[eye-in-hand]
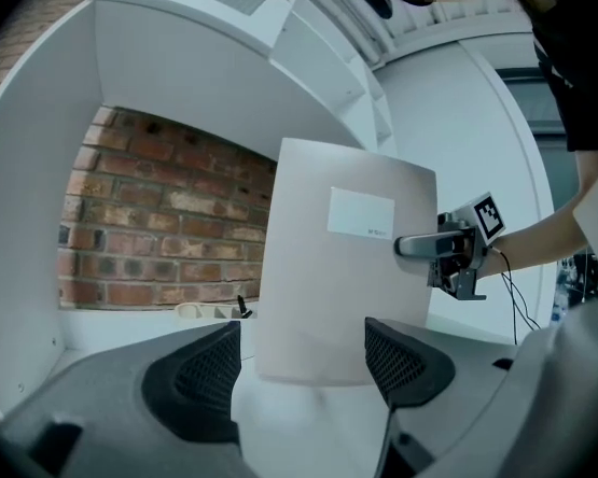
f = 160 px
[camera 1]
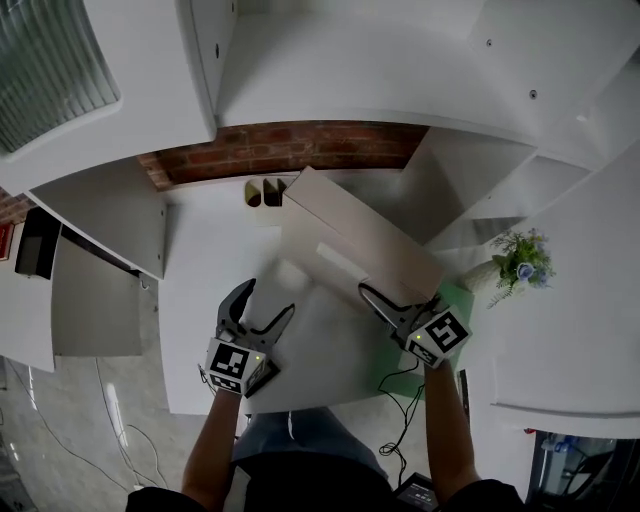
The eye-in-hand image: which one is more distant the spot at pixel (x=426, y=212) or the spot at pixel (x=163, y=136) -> the spot at pixel (x=163, y=136)
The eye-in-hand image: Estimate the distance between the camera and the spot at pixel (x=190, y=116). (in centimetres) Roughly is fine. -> 27 centimeters
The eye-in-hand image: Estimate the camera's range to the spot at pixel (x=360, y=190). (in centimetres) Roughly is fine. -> 19 centimeters
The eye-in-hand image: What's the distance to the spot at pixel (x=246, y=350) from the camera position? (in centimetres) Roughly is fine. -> 28 centimeters
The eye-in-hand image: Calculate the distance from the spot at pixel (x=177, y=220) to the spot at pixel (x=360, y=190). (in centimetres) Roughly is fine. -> 41 centimeters
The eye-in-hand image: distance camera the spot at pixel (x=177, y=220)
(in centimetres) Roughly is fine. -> 35 centimeters
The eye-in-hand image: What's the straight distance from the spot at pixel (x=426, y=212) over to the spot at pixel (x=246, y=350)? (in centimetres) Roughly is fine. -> 39 centimeters
